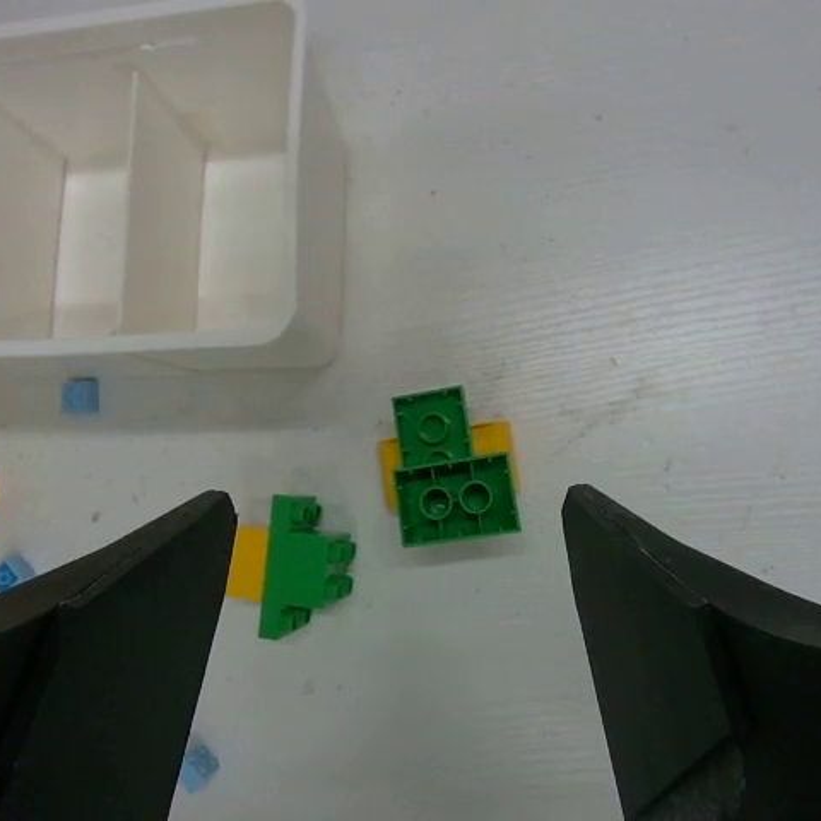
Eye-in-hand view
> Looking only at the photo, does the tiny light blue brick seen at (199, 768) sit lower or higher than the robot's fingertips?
lower
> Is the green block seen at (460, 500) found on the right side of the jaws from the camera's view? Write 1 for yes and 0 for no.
1
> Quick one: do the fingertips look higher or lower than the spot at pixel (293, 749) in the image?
higher
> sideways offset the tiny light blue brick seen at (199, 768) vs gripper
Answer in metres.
left: 0.103
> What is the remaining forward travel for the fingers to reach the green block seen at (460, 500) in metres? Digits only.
0.064
